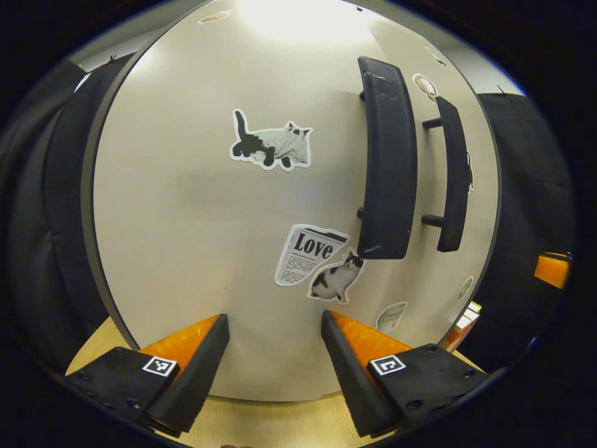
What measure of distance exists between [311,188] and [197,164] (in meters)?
0.08

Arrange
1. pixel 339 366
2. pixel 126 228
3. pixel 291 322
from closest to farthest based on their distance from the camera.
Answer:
pixel 339 366 → pixel 126 228 → pixel 291 322

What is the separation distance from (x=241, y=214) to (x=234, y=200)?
12 mm

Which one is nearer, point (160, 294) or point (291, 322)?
point (160, 294)

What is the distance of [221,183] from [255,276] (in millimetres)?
78

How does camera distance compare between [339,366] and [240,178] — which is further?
[240,178]

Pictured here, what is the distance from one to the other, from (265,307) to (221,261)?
5.7cm

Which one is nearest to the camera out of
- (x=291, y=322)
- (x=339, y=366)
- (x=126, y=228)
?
(x=339, y=366)

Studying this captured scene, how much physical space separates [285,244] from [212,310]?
8.8 cm

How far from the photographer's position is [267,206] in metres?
0.13

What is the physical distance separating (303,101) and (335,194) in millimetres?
81

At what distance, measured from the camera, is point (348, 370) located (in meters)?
0.07

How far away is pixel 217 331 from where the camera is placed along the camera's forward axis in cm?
11.2

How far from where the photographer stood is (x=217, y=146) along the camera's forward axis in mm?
114

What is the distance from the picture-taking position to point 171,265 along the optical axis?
0.403 feet

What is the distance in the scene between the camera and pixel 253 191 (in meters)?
0.13

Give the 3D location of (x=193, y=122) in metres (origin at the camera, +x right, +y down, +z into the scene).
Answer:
(-0.069, -0.080, 0.106)

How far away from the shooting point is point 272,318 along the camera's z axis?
0.15 meters

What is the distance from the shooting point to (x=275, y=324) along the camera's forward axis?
15.0 cm

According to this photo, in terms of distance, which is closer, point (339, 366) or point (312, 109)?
point (339, 366)

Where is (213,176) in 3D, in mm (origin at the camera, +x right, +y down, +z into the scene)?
(-55, -36, 118)

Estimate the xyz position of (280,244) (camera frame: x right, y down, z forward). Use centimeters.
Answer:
(-1.2, 1.6, 13.7)

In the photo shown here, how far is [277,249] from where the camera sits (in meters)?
0.14
